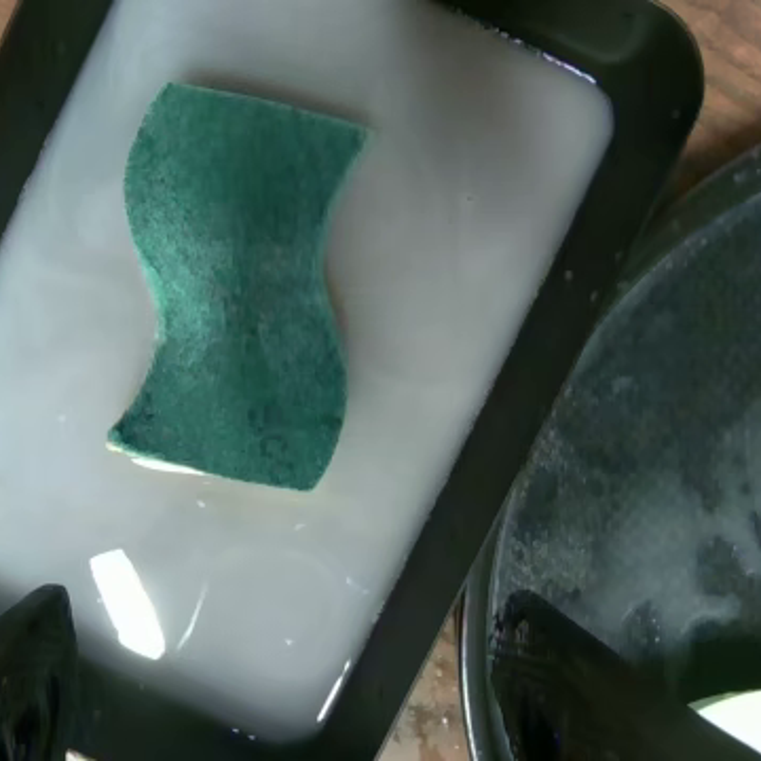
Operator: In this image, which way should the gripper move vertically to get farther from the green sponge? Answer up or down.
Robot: down
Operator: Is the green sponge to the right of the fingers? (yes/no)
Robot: no
